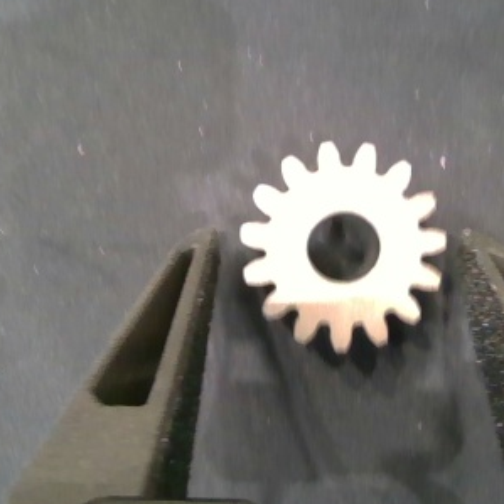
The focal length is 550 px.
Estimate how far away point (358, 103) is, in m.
0.135
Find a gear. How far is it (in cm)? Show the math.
Location: (337, 191)
Edges: (316, 155), (364, 331)
Size in the image = √((364 - 316)² + (331 - 155)²) = 182 px
Real size ≈ 3.8 cm
Depth = focal length · real size / size in the image = 550 · 3.8 / 182 = 11.5 cm
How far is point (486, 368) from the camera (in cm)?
10.4
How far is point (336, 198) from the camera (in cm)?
11.0
